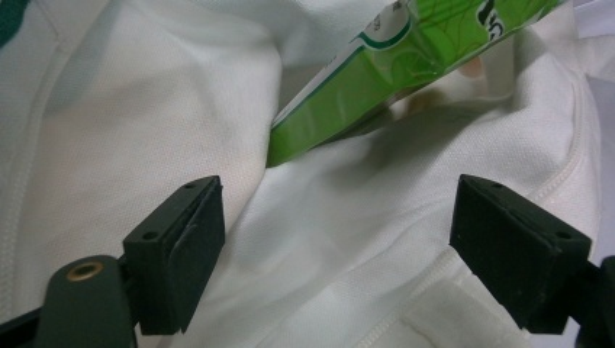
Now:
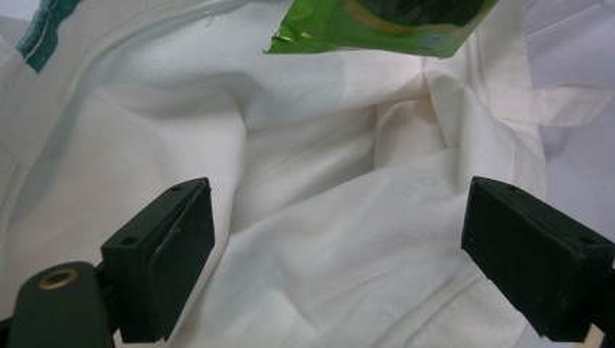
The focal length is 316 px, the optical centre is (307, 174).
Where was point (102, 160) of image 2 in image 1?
[140, 70]
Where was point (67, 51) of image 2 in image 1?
out of view
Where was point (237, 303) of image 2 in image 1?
[276, 235]
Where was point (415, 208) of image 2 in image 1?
[473, 134]
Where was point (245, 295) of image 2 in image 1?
[285, 227]
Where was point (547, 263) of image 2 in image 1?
on the gripper
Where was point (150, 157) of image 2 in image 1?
[188, 76]
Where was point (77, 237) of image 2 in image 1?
[115, 144]
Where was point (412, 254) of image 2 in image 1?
hidden
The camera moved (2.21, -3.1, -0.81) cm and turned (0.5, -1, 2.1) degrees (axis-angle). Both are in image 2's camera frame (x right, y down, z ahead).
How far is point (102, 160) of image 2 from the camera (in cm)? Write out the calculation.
Same point in image 1: (140, 70)
Lens distortion: small
Corrected for the turn = (140, 70) rotated by (-0.5, 1, -2.1) degrees = (144, 80)
Parallax in y = 80 - 160 = -80 px
Pixels from centre = 80 - 174 = -94 px
Depth = (focal length × move down - pixels from centre × move ahead) / parallax = (316 × (-3.1) - (-94) × (-0.81)) / (-80) = (-979.6 - 76.14) / (-80) = -1055.74 / (-80) = 13.2 cm
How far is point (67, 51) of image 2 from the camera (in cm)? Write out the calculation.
Same point in image 1: out of view, so can't triangulate
Depth ≈ 12.8 cm
